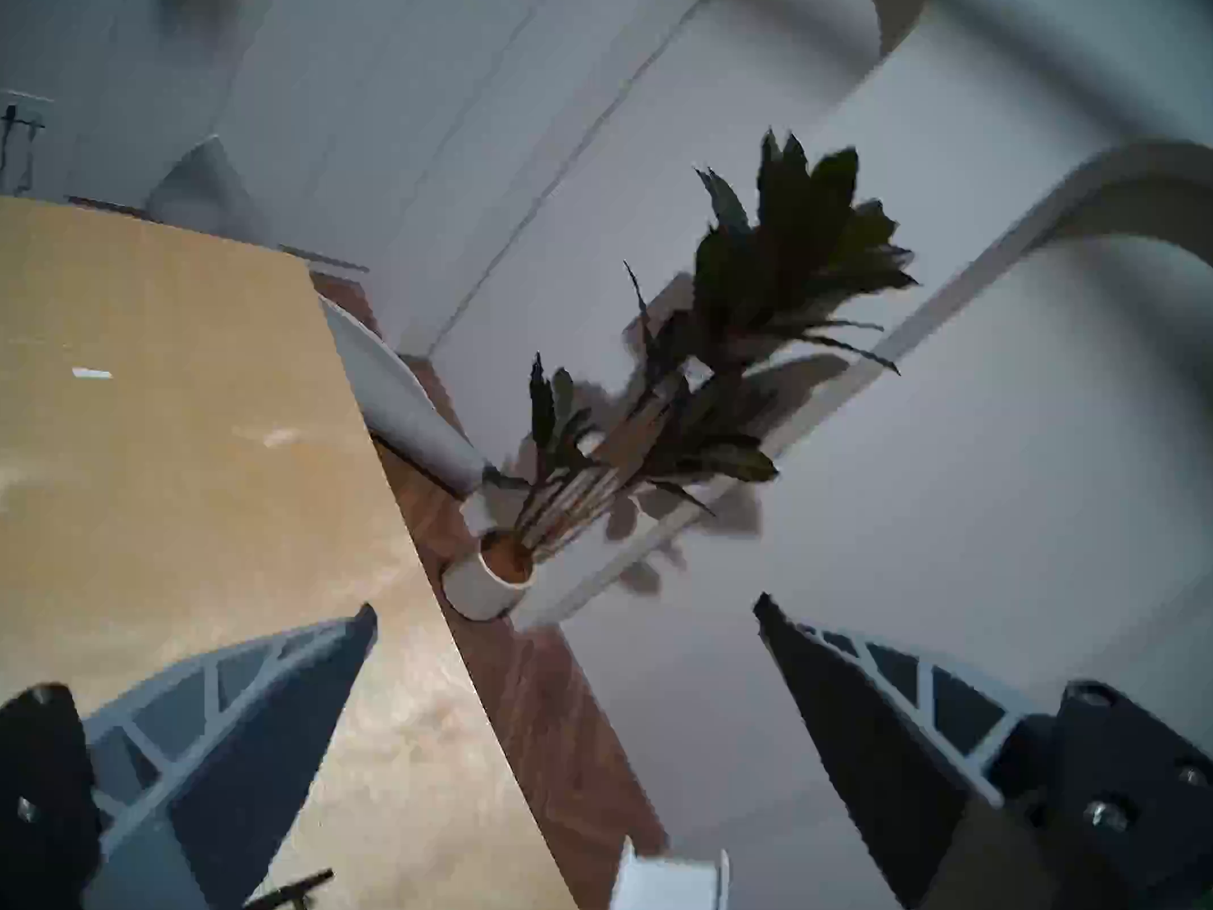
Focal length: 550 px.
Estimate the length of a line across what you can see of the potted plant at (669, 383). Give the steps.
Physical span ≈ 149.9 cm
Edges: (444, 585), (874, 200)
Span in the image = √((874 - 444)² + (585 - 200)²) = 577 px
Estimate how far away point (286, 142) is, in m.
1.775
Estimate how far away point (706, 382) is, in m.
1.243
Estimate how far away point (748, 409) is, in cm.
127.8
